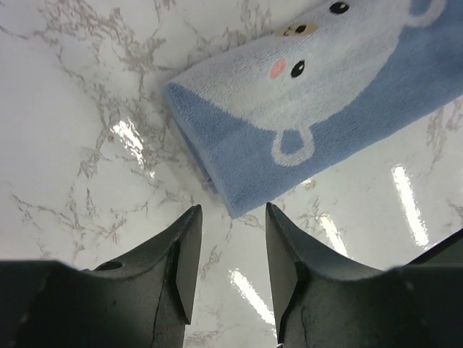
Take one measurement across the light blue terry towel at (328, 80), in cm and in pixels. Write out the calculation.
Physical size ≈ 11.6 cm
Edge pixels: (298, 18), (362, 147)
Apparent size = √((362 - 298)² + (147 - 18)²) = 144 px
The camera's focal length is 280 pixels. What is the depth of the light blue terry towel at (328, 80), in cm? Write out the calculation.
Depth = focal length · physical size / apparent size = 280 · 11.6 / 144 = 22.6 cm
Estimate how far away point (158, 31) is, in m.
0.20
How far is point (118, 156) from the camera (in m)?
0.22
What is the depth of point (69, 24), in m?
0.19
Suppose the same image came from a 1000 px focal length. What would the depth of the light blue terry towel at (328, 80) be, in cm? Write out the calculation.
Depth = focal length · physical size / apparent size = 1000 · 11.6 / 144 = 80.6 cm
